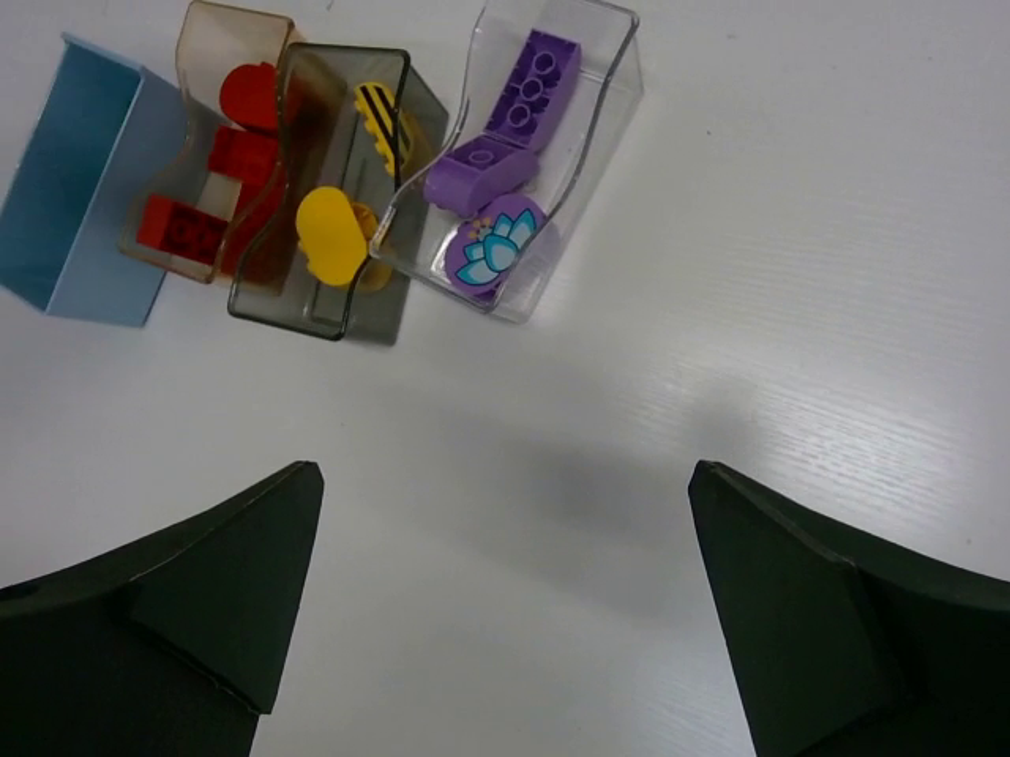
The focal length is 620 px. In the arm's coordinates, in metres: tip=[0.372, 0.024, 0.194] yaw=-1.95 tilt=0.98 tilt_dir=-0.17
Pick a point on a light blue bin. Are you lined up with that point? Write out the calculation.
Light blue bin: at (86, 137)
Where the gripper would land if lowered straight down: (622, 457)
Gap right in the picture ≈ -0.353 m
Gap up in the picture ≈ 0.220 m
Picture right, in the arm's axes = (cos(yaw), sin(yaw)) = (cos(-1.95), sin(-1.95)) = (-0.370, -0.929)
Picture up, in the arm's axes = (-sin(yaw), cos(yaw)) = (0.929, -0.370)
Move = gap right × picture right + gap up × picture up = -0.353 × (-0.370, -0.929) + 0.220 × (0.929, -0.370) = (0.335, 0.247) m
Goal = tip + move = (0.372, 0.024) + (0.335, 0.247) = (0.707, 0.271) m
Length of the move = √(0.335² + 0.247²) = 0.416 m
Lined up (within 0.02 m)? 0.416 ≥ 0.02, so no
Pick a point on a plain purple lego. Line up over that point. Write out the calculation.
Plain purple lego: at (534, 98)
Where the gripper would land if lowered straight down: (622, 457)
Gap right in the picture ≈ -0.038 m
Gap up in the picture ≈ 0.199 m
Picture right, in the arm's axes = (cos(yaw), sin(yaw)) = (cos(-1.95), sin(-1.95)) = (-0.370, -0.929)
Picture up, in the arm's axes = (-sin(yaw), cos(yaw)) = (0.929, -0.370)
Move = gap right × picture right + gap up × picture up = -0.038 × (-0.370, -0.929) + 0.199 × (0.929, -0.370) = (0.199, -0.038) m
Goal = tip + move = (0.372, 0.024) + (0.199, -0.038) = (0.571, -0.014) m
Length of the move = √(0.199² + (-0.038)²) = 0.203 m
Lined up before moving (within 0.02 m)? 0.203 ≥ 0.02, so no
